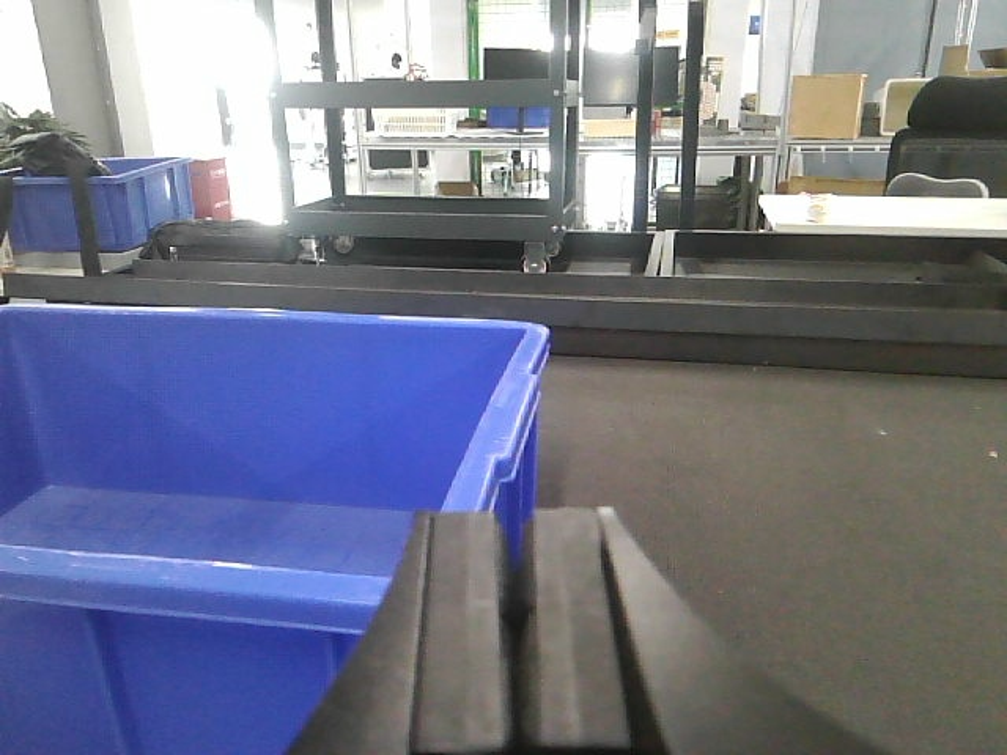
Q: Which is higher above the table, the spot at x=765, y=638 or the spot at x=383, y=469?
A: The spot at x=383, y=469.
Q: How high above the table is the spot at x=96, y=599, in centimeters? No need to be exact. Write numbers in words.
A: Fifteen centimetres.
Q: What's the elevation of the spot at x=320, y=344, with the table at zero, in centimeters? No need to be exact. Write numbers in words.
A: Fourteen centimetres.
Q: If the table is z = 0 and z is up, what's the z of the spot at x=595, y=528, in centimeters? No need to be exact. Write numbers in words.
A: Twenty-nine centimetres.
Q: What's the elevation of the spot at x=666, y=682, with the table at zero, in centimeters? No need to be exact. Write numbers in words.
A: Thirty centimetres.
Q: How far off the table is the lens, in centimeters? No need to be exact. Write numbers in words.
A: Thirty-five centimetres.
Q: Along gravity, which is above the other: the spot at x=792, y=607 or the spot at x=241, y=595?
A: The spot at x=241, y=595.
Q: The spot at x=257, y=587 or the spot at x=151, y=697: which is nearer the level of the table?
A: The spot at x=151, y=697.
